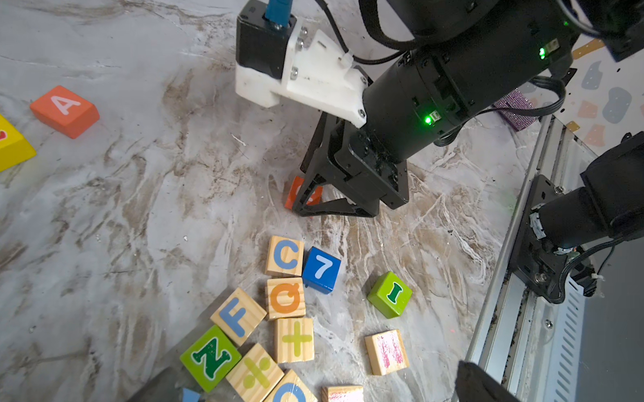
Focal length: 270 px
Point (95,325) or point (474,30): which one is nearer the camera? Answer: point (474,30)
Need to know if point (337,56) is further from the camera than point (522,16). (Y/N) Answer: Y
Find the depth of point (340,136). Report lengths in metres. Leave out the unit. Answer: 0.196
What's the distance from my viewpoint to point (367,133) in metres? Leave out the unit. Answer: 0.195
